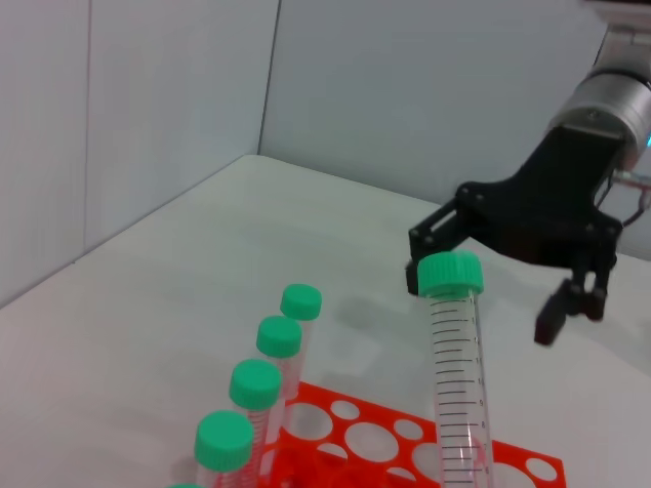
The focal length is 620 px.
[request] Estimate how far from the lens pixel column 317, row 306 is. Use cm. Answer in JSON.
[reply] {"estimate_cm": 31.7}
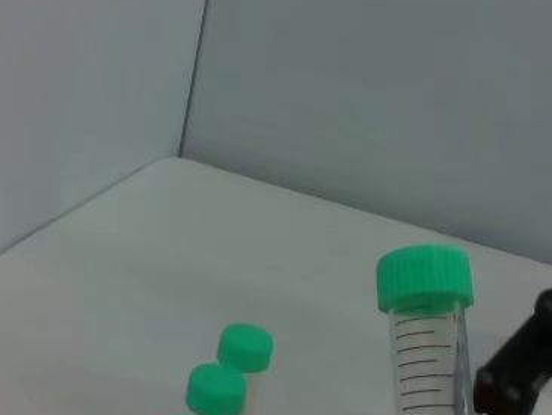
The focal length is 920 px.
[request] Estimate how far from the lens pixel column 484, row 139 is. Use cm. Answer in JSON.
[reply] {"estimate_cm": 82.8}
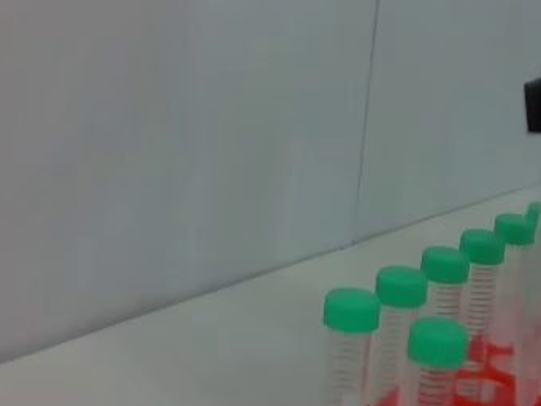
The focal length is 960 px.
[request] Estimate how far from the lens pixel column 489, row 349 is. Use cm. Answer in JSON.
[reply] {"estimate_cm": 46.1}
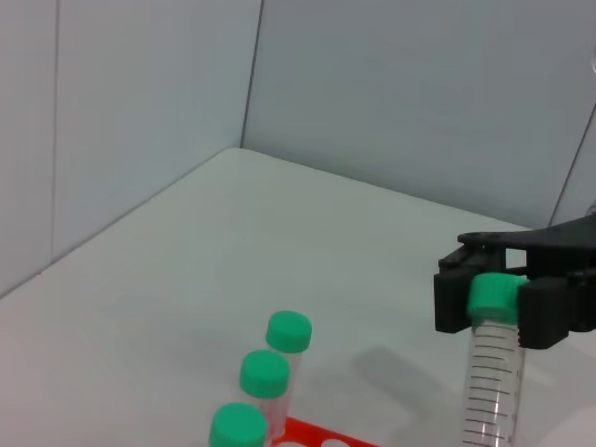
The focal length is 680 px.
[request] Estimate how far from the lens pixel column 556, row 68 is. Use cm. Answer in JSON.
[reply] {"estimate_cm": 73.6}
